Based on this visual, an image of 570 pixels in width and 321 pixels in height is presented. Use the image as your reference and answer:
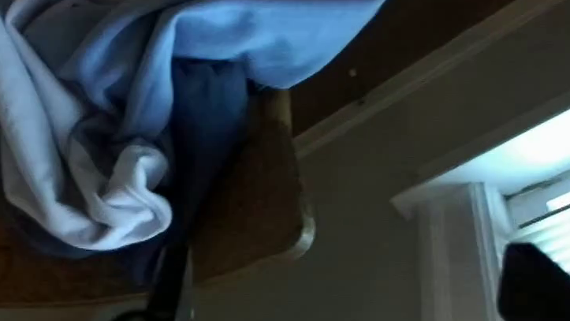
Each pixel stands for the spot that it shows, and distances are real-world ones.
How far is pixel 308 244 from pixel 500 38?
0.867 m

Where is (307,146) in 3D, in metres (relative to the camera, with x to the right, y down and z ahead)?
(0.050, -0.032, 1.338)

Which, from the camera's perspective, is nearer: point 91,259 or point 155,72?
point 155,72

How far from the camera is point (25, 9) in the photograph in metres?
0.491

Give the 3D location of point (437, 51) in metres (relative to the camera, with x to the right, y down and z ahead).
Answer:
(0.322, -0.231, 1.279)

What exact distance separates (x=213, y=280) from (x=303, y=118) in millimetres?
958

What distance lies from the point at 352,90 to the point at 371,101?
7.4cm

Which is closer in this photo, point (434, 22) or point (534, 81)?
point (534, 81)

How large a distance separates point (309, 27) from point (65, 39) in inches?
8.23

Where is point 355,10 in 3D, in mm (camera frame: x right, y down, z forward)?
(58, -125, 498)

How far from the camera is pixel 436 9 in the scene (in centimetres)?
125.0

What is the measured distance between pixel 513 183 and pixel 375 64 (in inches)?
21.30

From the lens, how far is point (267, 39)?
1.619 ft

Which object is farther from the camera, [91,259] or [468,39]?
[468,39]

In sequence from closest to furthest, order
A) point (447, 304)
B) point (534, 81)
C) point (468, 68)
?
point (447, 304) < point (534, 81) < point (468, 68)

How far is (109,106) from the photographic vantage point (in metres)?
0.510

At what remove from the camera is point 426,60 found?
1.281 metres

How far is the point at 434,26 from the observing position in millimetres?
1271

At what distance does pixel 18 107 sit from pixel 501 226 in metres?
0.638

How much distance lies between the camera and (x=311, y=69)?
53.5 centimetres

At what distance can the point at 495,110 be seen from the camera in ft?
3.248

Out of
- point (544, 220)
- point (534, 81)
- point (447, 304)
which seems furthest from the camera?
point (534, 81)

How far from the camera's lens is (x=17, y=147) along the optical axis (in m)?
0.476
